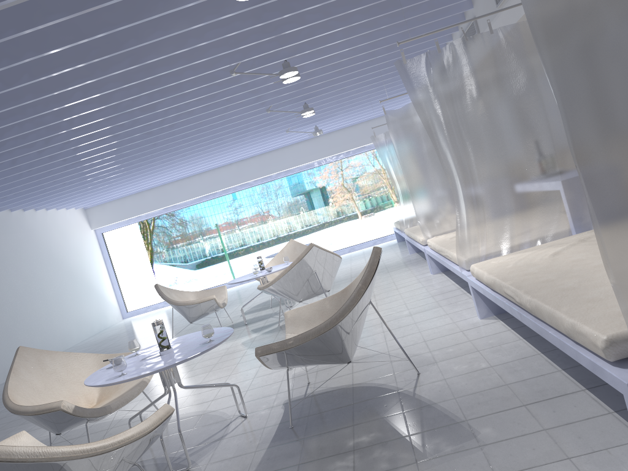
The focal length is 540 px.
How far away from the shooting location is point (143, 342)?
7.39 m

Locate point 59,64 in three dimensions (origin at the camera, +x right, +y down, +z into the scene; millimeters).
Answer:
(-1734, -1169, 3709)

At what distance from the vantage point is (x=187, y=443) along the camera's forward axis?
3.05 meters

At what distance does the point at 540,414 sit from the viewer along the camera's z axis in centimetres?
218

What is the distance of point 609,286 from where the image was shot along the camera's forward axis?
2201 millimetres

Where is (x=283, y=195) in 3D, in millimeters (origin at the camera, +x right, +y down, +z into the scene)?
(-717, -949, 12851)

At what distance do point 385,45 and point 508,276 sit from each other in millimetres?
3456

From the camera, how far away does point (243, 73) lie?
486cm

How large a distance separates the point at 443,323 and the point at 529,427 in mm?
1809

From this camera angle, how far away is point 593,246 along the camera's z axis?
120 inches

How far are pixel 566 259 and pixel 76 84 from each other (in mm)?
3562

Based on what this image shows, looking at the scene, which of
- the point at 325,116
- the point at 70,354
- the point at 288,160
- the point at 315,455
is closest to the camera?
the point at 315,455

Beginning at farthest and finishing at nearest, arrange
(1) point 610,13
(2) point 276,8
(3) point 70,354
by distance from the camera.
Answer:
(2) point 276,8, (3) point 70,354, (1) point 610,13

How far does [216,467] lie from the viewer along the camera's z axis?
2621 mm

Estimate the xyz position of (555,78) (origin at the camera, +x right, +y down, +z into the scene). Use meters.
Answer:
(0.68, -0.44, 1.52)

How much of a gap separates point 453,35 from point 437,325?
3.75 meters

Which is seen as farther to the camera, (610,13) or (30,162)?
(30,162)

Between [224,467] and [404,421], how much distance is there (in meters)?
0.88

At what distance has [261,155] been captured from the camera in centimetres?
1105

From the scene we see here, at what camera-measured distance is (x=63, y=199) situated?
955 cm

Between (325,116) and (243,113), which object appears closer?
(243,113)

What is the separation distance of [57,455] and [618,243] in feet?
6.05

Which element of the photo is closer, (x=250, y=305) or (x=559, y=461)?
(x=559, y=461)
